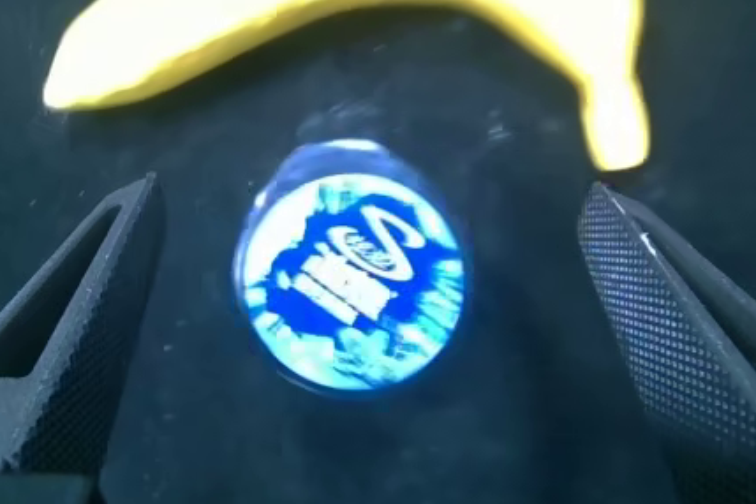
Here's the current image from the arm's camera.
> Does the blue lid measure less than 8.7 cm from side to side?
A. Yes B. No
A. Yes
